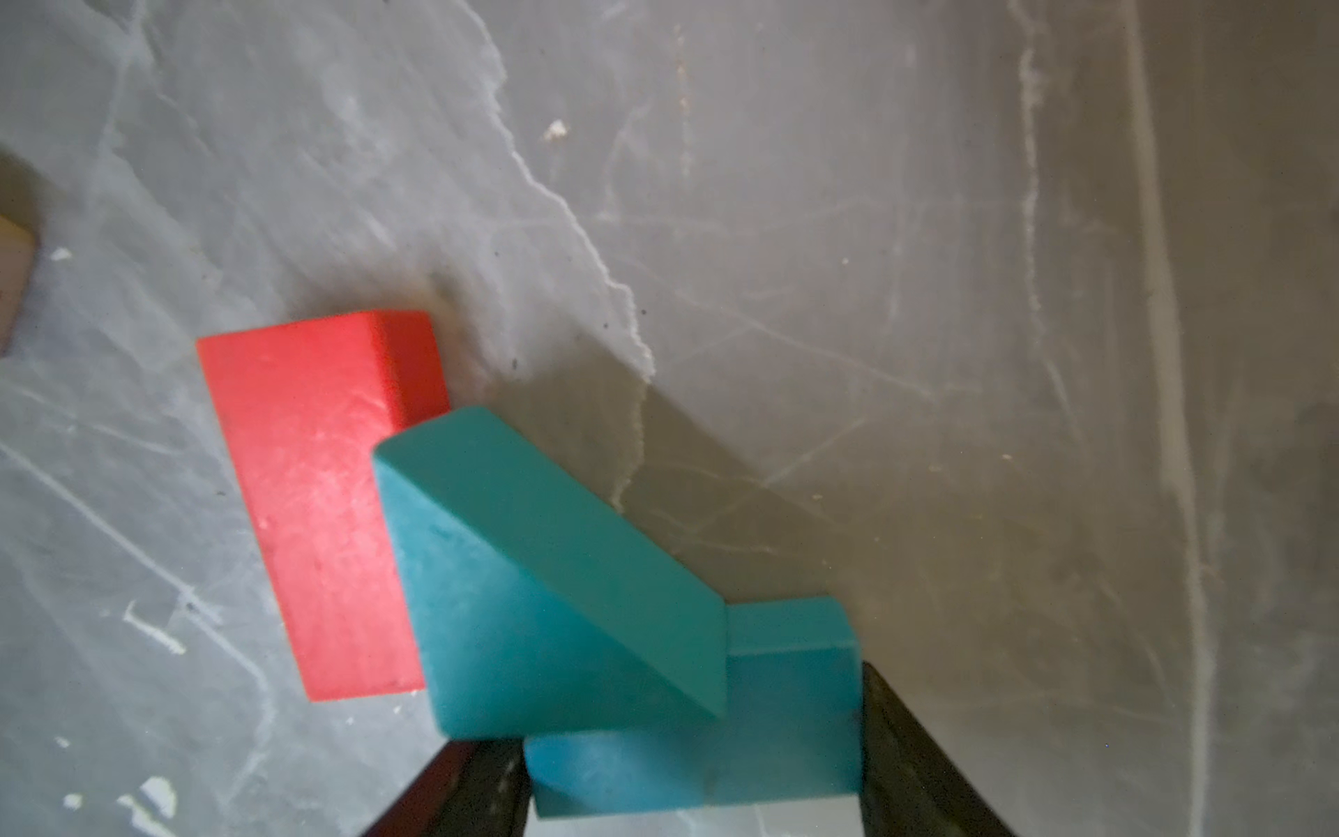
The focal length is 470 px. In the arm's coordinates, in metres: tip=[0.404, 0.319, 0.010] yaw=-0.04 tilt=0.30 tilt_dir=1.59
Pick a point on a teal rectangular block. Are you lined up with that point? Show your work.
Teal rectangular block: pixel (789, 695)
Spot straight below the gripper: (676, 686)
Offset right in the picture ~ 0.019 m
Offset up in the picture ~ 0.013 m
Picture right, in the arm's axes = (cos(yaw), sin(yaw)) = (cos(-0.04), sin(-0.04)) = (0.999, -0.040)
Picture up, in the arm's axes = (-sin(yaw), cos(yaw)) = (0.040, 0.999)
Move = offset right * picture right + offset up * picture up = 0.019 * (0.999, -0.040) + 0.013 * (0.040, 0.999) = (0.020, 0.012) m
Goal = tip + move = (0.404, 0.319) + (0.020, 0.012) = (0.424, 0.331) m
Distance to move = sqrt(0.020**2 + 0.012**2) = 0.023 m
Lined up (within 0.02 m)? 0.023 >= 0.02, so no
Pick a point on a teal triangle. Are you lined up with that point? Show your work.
Teal triangle: pixel (535, 580)
Spot straight below the gripper: (676, 686)
Offset right in the picture ~ -0.017 m
Offset up in the picture ~ 0.035 m
Picture right, in the arm's axes = (cos(yaw), sin(yaw)) = (cos(-0.04), sin(-0.04)) = (0.999, -0.040)
Picture up, in the arm's axes = (-sin(yaw), cos(yaw)) = (0.040, 0.999)
Move = offset right * picture right + offset up * picture up = -0.017 * (0.999, -0.040) + 0.035 * (0.040, 0.999) = (-0.016, 0.036) m
Goal = tip + move = (0.404, 0.319) + (-0.016, 0.036) = (0.388, 0.355) m
Distance to move = sqrt((-0.016)**2 + 0.036**2) = 0.039 m
Lined up (within 0.02 m)? 0.039 >= 0.02, so no
